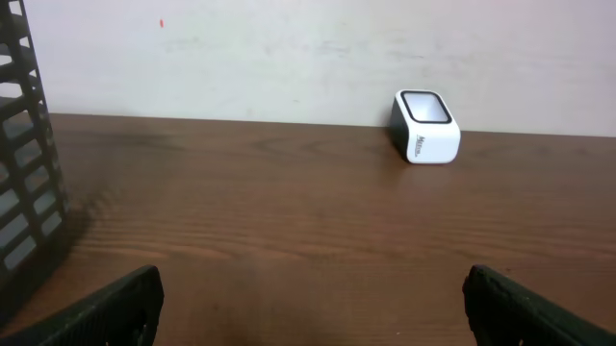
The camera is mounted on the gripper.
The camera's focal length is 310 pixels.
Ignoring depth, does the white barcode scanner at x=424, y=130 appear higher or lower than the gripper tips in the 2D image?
higher
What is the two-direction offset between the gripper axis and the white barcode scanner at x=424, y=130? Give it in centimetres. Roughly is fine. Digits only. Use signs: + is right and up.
(+18, -8)
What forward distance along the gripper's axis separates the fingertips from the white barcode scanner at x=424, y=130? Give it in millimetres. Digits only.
391
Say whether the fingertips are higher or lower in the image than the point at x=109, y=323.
higher
